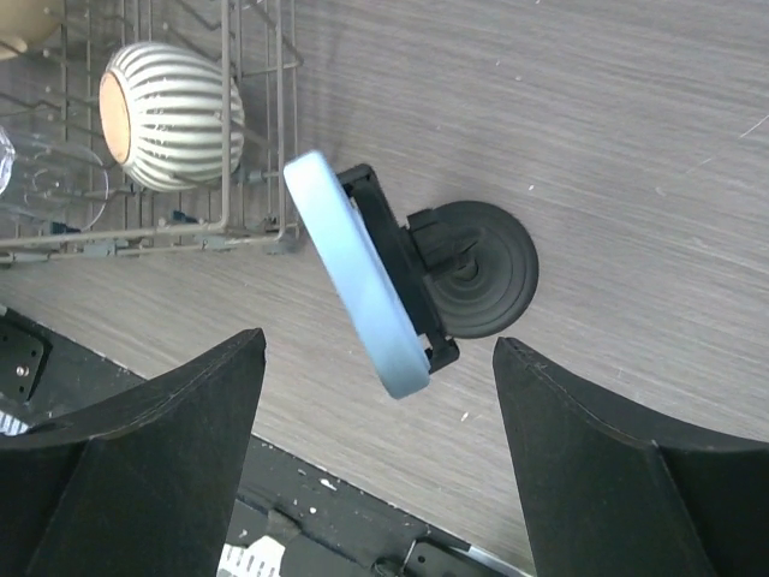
**What advance is still needed to bring the fingertips level with the ribbed white cup at (161,90)? Report lengths in inches. Round it.**
8 inches

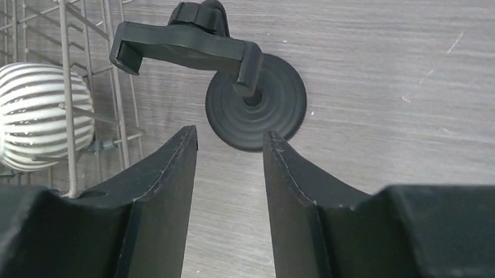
**What advance is still needed to bring the fingertips level with the striped bowl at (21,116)? Report lengths in inches. Round it.**
3 inches

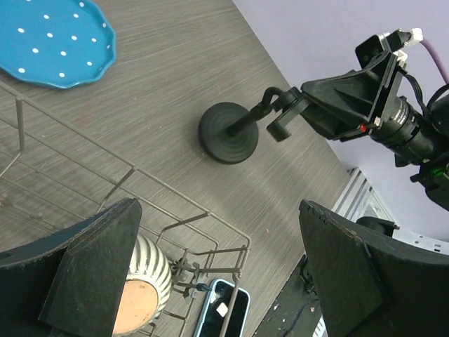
**What advance is still needed to bring the fingertips level with the phone? Report lengths in inches. Round it.**
1 inch

